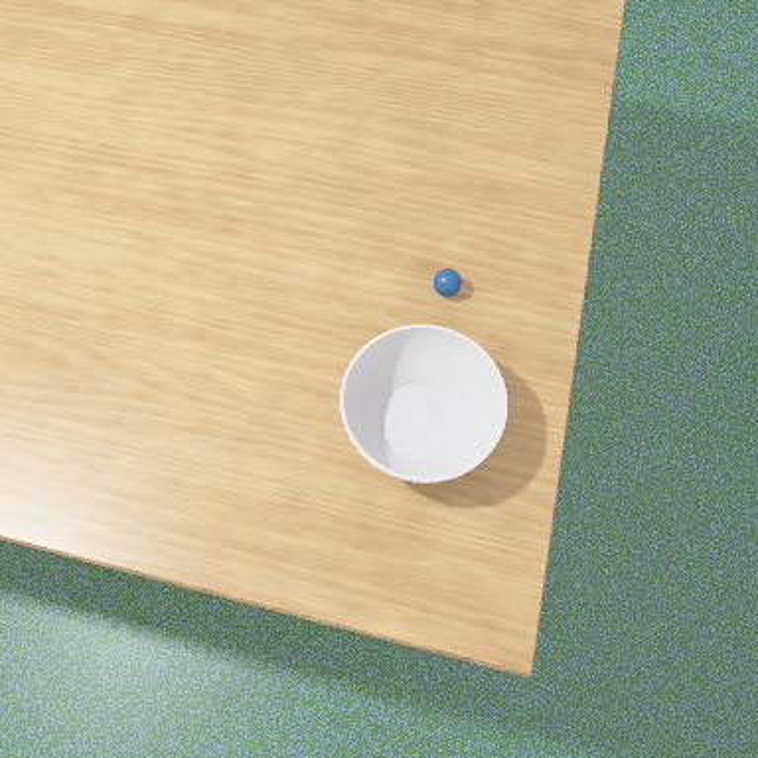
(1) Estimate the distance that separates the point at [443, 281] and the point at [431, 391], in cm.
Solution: 14.5
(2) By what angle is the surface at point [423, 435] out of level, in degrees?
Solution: 0
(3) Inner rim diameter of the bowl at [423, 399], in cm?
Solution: 18.3
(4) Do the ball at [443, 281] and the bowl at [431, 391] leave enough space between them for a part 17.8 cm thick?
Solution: no
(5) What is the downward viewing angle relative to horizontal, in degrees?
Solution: 67
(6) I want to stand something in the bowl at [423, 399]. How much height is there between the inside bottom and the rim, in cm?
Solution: 7.5
